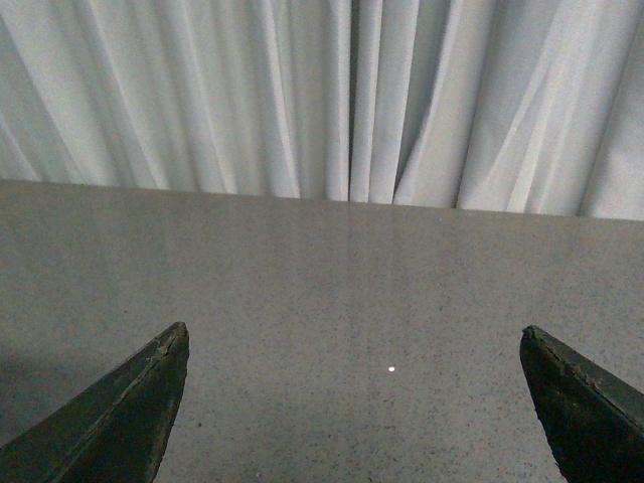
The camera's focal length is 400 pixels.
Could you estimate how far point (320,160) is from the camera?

Roughly 66.6cm.

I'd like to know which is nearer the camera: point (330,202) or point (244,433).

Looks like point (244,433).

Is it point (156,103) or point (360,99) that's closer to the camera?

I'd say point (360,99).

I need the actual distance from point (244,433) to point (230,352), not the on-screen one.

Best guess: 9.3cm.

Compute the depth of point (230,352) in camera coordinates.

Its depth is about 40.7cm.

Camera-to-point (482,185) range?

Maybe 59.5cm.

